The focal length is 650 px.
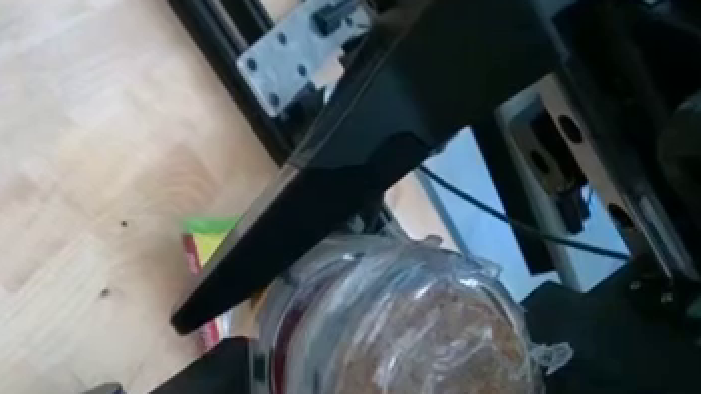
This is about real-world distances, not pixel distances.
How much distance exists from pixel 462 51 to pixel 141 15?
39.1cm

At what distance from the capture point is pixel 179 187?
1.395ft

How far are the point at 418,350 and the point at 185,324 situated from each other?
1.68 inches

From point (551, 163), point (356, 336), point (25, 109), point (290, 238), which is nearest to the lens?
point (356, 336)

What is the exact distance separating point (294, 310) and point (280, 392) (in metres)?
0.012

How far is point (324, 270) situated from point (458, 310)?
0.072 feet

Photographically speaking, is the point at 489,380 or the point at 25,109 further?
the point at 25,109

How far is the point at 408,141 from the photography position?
0.107 m

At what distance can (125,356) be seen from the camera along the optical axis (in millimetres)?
356

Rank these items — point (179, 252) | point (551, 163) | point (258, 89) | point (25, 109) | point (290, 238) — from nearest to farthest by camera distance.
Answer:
point (290, 238) → point (551, 163) → point (25, 109) → point (179, 252) → point (258, 89)

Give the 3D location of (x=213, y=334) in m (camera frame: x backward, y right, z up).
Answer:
(-0.385, -0.083, -0.083)

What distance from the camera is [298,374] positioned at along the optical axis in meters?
0.091

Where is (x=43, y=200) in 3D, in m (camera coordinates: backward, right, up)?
(-0.344, -0.166, -0.002)

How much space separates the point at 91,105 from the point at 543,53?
34.5 centimetres

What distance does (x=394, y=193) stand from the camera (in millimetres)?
625

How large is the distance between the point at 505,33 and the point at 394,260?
37 millimetres

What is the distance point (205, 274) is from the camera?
0.110 m

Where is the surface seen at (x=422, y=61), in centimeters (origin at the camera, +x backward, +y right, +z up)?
(-10.3, 1.1, 2.1)

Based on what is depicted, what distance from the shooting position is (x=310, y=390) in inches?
3.48

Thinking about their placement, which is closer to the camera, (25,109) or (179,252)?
(25,109)

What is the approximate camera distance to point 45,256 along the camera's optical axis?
335 millimetres

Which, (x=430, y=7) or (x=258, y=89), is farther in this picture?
(x=258, y=89)

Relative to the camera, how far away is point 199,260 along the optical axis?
38.2cm
